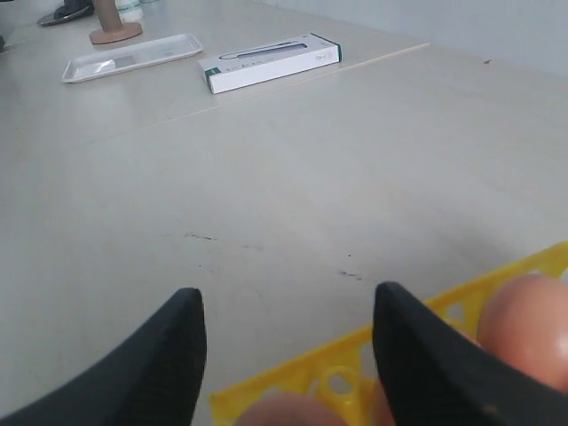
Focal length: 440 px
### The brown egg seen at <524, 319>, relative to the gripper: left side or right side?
Right

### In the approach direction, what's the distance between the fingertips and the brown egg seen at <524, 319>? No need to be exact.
2 centimeters

